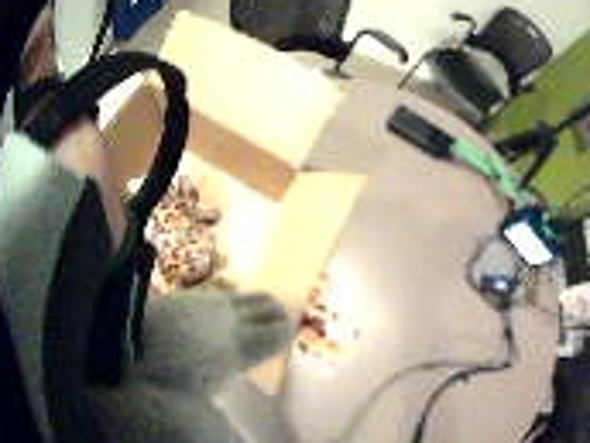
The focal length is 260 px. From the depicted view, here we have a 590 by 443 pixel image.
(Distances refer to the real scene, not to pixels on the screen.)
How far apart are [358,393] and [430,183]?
0.425 metres

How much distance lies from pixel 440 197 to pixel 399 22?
157.6 centimetres

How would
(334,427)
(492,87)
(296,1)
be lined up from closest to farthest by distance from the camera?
1. (334,427)
2. (296,1)
3. (492,87)

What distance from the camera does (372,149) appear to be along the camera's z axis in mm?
502

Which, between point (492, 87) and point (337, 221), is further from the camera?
point (492, 87)

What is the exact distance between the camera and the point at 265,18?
855 mm

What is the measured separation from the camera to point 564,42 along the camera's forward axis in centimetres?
79.4

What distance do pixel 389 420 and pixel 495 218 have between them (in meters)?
0.483

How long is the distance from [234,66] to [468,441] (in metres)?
0.702

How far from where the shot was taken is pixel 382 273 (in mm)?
426

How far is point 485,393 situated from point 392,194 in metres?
0.447

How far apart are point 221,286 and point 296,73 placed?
1.004ft

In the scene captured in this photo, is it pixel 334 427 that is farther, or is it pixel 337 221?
pixel 334 427

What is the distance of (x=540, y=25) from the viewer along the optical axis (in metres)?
0.824

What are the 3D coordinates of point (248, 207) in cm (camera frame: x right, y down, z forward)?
(-7.8, -2.2, 45.3)

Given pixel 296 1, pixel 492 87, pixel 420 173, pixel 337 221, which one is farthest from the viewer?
pixel 492 87

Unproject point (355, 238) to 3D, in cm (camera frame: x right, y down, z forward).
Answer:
(10.1, 3.0, 44.4)

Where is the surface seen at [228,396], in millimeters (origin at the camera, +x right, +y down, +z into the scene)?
(-123, 258, 363)

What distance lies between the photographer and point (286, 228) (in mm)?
262

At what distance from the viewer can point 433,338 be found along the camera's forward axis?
15.36 inches

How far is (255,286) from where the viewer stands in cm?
24.9

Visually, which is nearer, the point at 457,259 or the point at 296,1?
the point at 457,259

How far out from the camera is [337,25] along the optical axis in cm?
80.8
